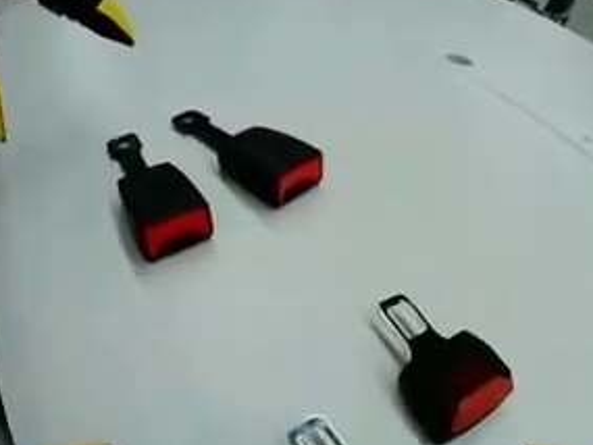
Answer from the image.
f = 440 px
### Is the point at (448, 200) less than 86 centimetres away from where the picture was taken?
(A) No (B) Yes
B

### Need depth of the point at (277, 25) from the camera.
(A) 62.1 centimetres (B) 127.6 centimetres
A

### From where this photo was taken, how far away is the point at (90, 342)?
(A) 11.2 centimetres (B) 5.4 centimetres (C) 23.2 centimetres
C

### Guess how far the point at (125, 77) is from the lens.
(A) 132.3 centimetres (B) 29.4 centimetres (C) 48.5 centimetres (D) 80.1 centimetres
C

